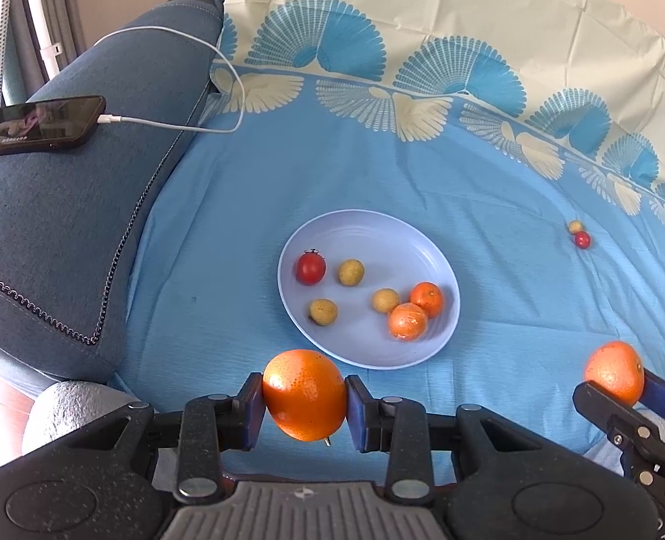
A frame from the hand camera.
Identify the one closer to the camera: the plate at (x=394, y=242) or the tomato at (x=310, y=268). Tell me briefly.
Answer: The tomato, I think.
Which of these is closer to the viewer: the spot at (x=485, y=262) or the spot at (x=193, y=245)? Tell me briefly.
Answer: Looks like the spot at (x=193, y=245).
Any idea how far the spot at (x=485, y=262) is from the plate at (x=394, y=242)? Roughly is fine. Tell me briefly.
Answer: ~13 centimeters
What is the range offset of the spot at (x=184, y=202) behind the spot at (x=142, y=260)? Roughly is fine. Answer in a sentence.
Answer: My estimate is 6 centimeters.
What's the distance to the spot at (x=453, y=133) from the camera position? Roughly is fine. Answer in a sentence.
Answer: The camera is 59 centimeters from the spot at (x=453, y=133).
